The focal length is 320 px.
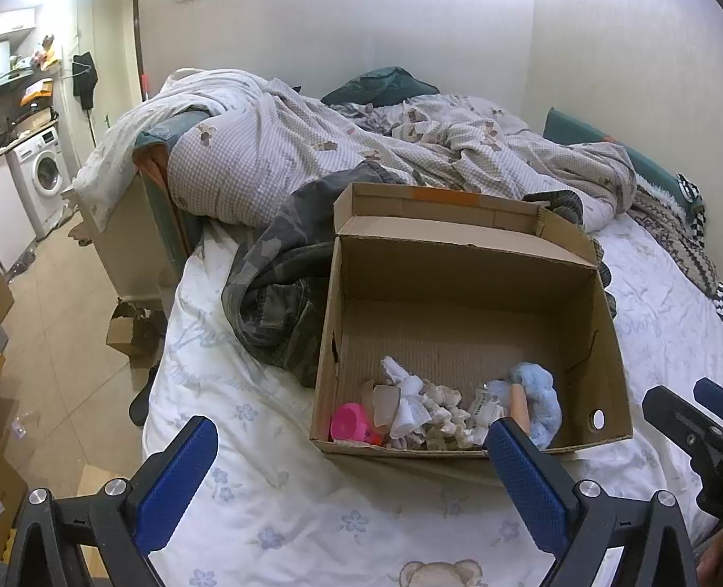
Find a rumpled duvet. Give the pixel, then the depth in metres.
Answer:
[304, 145], 0.567 metres

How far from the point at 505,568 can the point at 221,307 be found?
1.472 feet

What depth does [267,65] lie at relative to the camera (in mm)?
1287

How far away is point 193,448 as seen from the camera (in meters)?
0.083

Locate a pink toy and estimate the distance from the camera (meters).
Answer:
(351, 423), 0.266 meters

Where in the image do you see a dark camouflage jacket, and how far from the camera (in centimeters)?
[272,287], 36.8 centimeters

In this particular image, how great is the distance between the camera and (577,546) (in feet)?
0.131

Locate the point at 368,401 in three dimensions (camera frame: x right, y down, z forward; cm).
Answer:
(0.6, 9.7, 27.8)

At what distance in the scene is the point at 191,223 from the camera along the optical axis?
20.86 inches

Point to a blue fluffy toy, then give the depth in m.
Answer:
[540, 392], 0.264 m

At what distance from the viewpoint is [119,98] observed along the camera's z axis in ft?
7.269

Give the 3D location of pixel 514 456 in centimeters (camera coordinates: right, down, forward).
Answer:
(4.8, 4.9, 8.3)

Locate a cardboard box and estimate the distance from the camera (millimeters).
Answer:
(614, 366), 240 millimeters

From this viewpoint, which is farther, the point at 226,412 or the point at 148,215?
the point at 148,215

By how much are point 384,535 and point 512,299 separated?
0.942ft

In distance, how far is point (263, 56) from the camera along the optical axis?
4.113 ft

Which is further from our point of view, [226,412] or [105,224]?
[105,224]

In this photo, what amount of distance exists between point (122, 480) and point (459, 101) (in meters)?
1.631

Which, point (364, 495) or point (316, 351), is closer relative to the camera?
point (364, 495)

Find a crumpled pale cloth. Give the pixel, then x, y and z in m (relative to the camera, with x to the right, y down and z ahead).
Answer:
(443,418), at (0.077, 0.114, 0.277)

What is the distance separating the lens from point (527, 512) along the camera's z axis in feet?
0.223

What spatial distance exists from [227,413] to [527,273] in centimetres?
34.2

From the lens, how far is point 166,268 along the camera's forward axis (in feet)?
2.610
